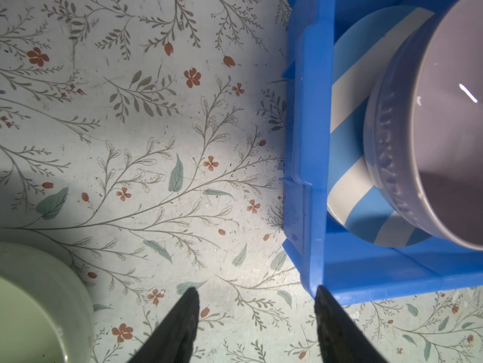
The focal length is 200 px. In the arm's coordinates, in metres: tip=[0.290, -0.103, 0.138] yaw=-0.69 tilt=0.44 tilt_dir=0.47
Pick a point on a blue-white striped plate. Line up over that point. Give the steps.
Blue-white striped plate: pixel (364, 49)
Spot straight below the gripper: (230, 225)
Gap right in the image: about 0.113 m
Gap up in the image: about 0.153 m
Image right, in the arm's axes = (cos(yaw), sin(yaw)) = (cos(-0.69), sin(-0.69)) = (0.771, -0.637)
Image up, in the arm's axes = (-sin(yaw), cos(yaw)) = (0.637, 0.771)
Move = gap right * image right + gap up * image up = 0.113 * (0.771, -0.637) + 0.153 * (0.637, 0.771) = (0.185, 0.046) m
Goal = tip + move = (0.290, -0.103) + (0.185, 0.046) = (0.475, -0.057) m
Length of the move = sqrt(0.185^2 + 0.046^2) = 0.191 m
Lined up before moving (within 0.02 m)? 0.191 >= 0.02, so no
